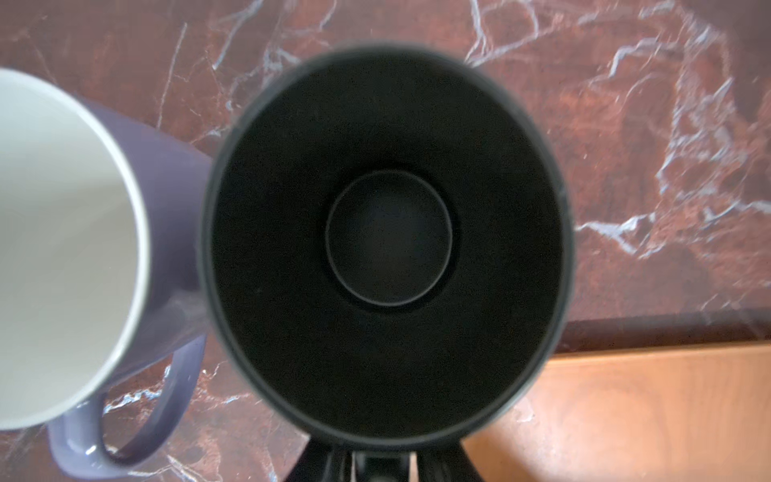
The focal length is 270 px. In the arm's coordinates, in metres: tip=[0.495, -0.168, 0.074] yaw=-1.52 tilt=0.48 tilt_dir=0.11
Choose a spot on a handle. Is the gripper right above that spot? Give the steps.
Handle: at (84, 459)
Where the gripper would land: (381, 396)
Offset right in the image ≈ -0.097 m
Offset up in the image ≈ -0.015 m
Image right, in the arm's axes = (cos(yaw), sin(yaw)) = (cos(-1.52), sin(-1.52)) = (0.051, -0.999)
Image up, in the arm's axes = (-sin(yaw), cos(yaw)) = (0.999, 0.051)
Move = offset right · image right + offset up · image up = -0.097 · (0.051, -0.999) + (-0.015) · (0.999, 0.051) = (-0.020, 0.096) m
New position = tip + move = (0.495, -0.168) + (-0.020, 0.096) = (0.475, -0.072) m
Distance to move = √((-0.020)² + 0.096²) = 0.098 m
Lined up (within 0.02 m)? 0.098 ≥ 0.02, so no
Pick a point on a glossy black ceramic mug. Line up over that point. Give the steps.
Glossy black ceramic mug: at (386, 231)
Where the gripper would land: (381, 396)
Offset right in the image ≈ 0.002 m
Offset up in the image ≈ 0.056 m
Image right, in the arm's axes = (cos(yaw), sin(yaw)) = (cos(-1.52), sin(-1.52)) = (0.051, -0.999)
Image up, in the arm's axes = (-sin(yaw), cos(yaw)) = (0.999, 0.051)
Move = offset right · image right + offset up · image up = 0.002 · (0.051, -0.999) + 0.056 · (0.999, 0.051) = (0.056, 0.001) m
New position = tip + move = (0.495, -0.168) + (0.056, 0.001) = (0.551, -0.167) m
Distance to move = √(0.056² + 0.001²) = 0.056 m
Lined up before moving (within 0.02 m)? 0.056 ≥ 0.02, so no
